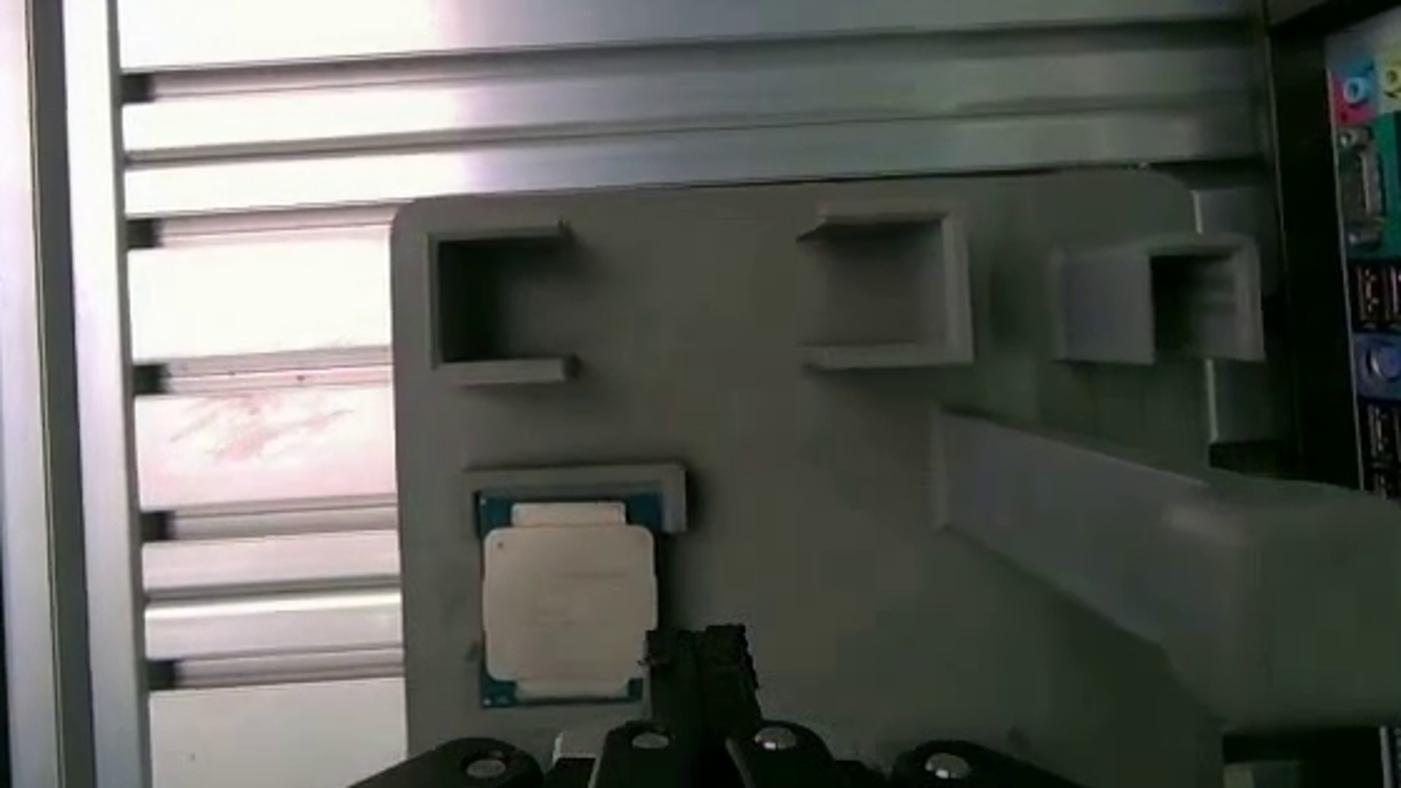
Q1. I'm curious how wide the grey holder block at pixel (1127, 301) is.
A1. Approximately 4.7cm.

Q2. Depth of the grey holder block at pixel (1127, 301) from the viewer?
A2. I'd say 23.4cm.

